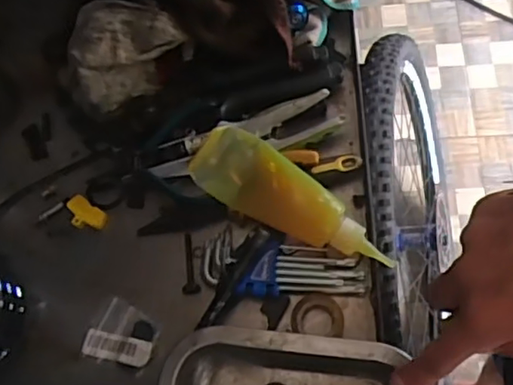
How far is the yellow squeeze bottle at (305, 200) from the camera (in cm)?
48.7
